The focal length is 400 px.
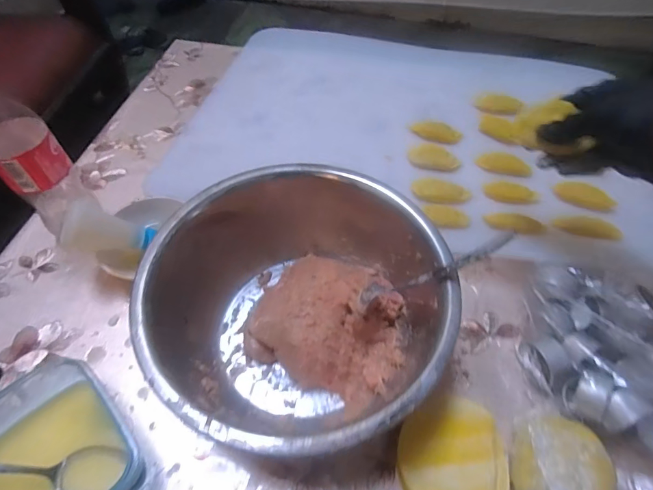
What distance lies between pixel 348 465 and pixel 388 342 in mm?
114

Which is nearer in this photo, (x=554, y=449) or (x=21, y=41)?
(x=554, y=449)

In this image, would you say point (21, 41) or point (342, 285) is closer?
point (342, 285)

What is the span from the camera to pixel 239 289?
0.43m

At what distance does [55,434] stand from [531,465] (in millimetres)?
404

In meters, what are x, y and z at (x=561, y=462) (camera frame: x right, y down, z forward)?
(0.178, 0.164, 0.302)

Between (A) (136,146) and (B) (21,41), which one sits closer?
(A) (136,146)

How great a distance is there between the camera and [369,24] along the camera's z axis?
213.7 cm

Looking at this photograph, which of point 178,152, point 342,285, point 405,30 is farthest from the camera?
point 405,30

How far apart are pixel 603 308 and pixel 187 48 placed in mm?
740

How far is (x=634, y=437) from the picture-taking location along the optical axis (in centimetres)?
34.2

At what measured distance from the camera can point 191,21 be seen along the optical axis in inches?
83.38

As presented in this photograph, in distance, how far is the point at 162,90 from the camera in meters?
0.66

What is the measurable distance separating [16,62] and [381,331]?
1609 millimetres

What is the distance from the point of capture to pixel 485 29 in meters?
2.14

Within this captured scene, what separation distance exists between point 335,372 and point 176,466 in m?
0.16

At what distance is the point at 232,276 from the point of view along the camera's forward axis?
1.390 ft

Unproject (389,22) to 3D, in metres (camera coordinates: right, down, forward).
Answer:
(0.342, -1.201, 2.161)

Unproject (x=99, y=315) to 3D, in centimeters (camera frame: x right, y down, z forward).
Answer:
(-23.9, 7.4, 42.1)

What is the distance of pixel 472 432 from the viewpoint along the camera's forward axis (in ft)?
1.09

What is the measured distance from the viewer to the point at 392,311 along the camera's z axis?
39.7 centimetres

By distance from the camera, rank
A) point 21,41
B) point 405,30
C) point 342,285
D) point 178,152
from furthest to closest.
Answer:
point 405,30 → point 21,41 → point 178,152 → point 342,285

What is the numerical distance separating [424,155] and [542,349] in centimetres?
29.7
